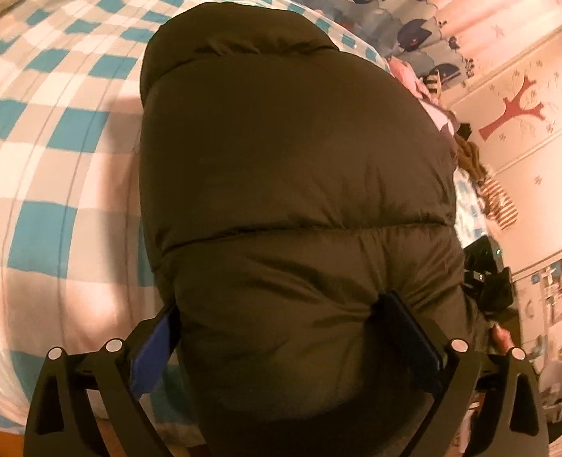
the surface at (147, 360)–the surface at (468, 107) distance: 210.8 centimeters
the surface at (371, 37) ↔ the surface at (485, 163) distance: 114.1 centimeters
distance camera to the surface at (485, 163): 121.0 centimeters
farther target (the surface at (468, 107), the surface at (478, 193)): The surface at (468, 107)
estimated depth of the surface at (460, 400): 3.5 centimeters
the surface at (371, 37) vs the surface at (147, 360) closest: The surface at (147, 360)
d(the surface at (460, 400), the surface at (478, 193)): 141.5 centimeters
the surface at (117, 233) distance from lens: 15.7 centimeters
